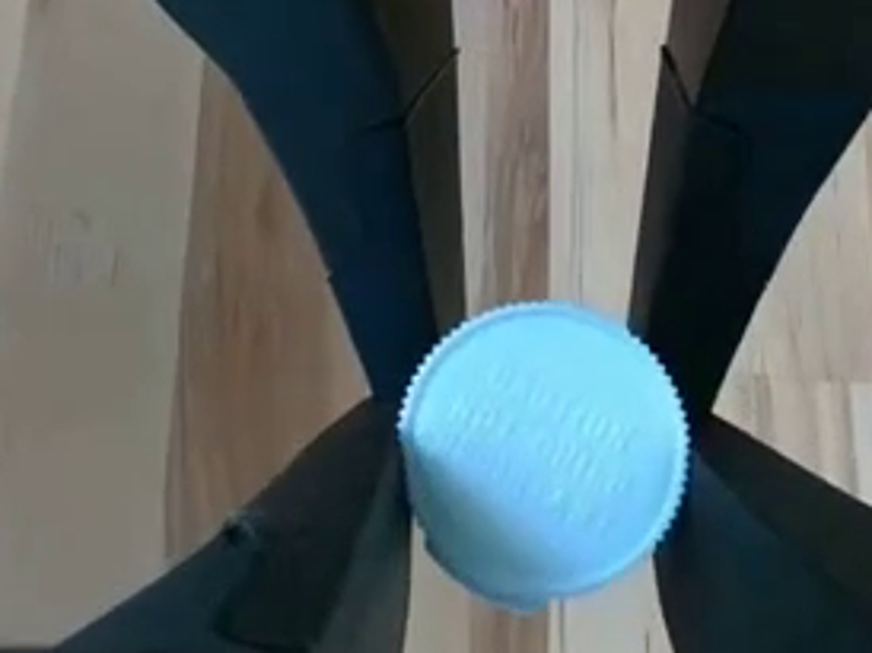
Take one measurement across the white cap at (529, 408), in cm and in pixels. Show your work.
Real size ≈ 2.6 cm
Edges: (498, 307), (587, 592)
Apparent size = sqrt((587 - 498)^2 + (592 - 307)^2) = 299 px
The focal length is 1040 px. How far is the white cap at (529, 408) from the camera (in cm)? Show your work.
Depth = focal length * real size / apparent size = 1040 * 2.6 / 299 = 9.0 cm
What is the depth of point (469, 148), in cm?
26.3
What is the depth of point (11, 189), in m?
0.24
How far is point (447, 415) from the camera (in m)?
0.09
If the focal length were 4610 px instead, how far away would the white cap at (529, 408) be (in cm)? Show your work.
Depth = focal length * real size / apparent size = 4610 * 2.6 / 299 = 40.1 cm
